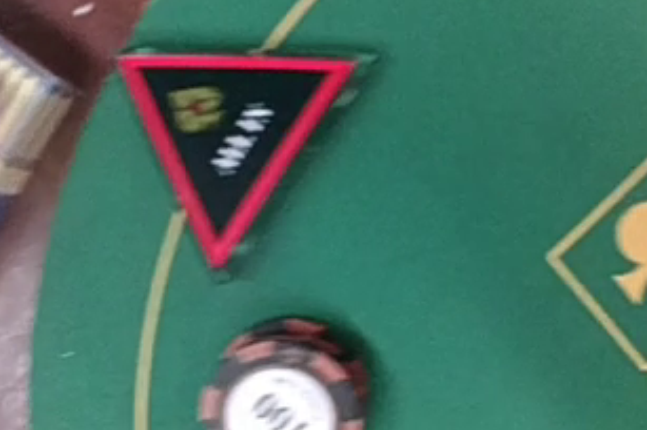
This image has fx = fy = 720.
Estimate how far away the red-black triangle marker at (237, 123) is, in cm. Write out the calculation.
Real size ~ 4.8 cm
Edges: (236, 245), (239, 56)
Size in the image = sqrt((239 - 236)**2 + (245 - 56)**2) = 189 px
Depth = focal length * real size / size in the image = 720 * 4.8 / 189 = 18.3 cm
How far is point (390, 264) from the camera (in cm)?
18.4
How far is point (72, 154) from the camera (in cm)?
18.4
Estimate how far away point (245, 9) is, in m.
0.18
